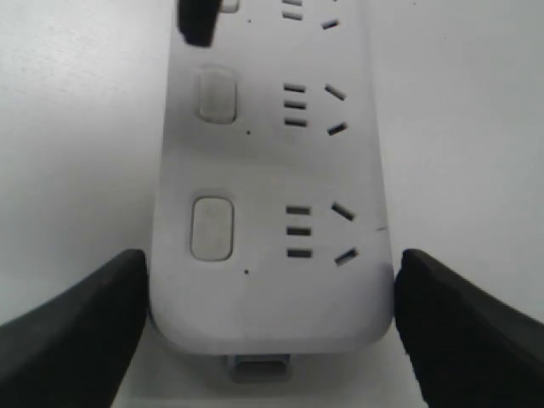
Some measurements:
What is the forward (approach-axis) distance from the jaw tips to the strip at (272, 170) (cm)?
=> 1.8cm
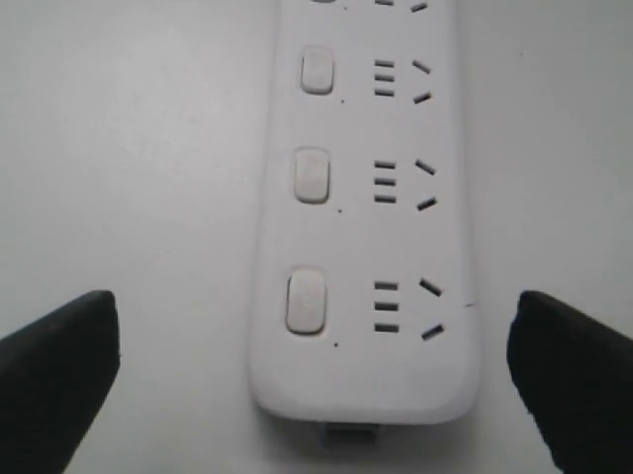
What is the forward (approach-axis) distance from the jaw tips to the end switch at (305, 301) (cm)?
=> 2.7cm
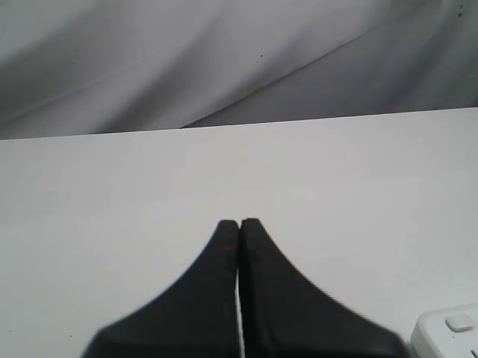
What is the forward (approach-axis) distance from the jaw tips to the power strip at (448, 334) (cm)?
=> 10.2cm
